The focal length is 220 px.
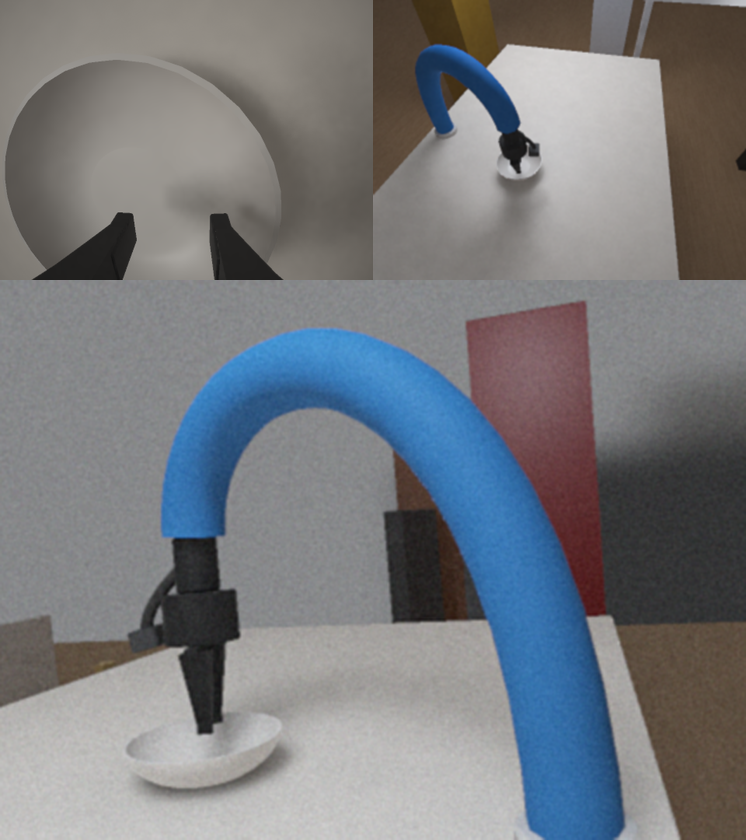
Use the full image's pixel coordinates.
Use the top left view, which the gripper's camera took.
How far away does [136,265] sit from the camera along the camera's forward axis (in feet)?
0.464

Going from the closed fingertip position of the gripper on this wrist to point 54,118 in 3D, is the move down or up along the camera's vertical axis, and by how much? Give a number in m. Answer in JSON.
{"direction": "up", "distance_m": 0.055}

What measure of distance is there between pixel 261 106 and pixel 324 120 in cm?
4.6

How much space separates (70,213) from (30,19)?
153 millimetres

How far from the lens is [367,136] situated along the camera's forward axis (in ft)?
0.404

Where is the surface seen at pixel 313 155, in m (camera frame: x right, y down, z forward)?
(0.084, 0.010, 0.129)

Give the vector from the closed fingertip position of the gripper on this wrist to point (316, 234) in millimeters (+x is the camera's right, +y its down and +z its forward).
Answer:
(108, 31, 39)

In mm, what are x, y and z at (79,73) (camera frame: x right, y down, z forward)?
(-51, -32, 94)

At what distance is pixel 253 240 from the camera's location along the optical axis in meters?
0.111

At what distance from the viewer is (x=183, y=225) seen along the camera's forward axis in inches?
5.47

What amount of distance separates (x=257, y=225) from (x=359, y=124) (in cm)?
10.3

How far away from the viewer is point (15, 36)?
128mm

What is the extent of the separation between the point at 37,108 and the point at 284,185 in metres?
0.158

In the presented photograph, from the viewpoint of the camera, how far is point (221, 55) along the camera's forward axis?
12.3 cm

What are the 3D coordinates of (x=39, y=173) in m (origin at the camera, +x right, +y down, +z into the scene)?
(-0.099, 0.023, 0.124)

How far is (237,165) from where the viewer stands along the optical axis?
113 millimetres

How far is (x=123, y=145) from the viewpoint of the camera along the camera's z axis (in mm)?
132

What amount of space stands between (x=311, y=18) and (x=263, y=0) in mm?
35

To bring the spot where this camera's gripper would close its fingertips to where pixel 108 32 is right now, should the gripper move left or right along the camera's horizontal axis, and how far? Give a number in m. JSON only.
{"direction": "left", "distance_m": 0.044}

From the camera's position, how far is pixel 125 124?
128 millimetres

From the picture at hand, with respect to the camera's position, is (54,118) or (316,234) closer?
(54,118)

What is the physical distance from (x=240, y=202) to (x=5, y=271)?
30.5 cm
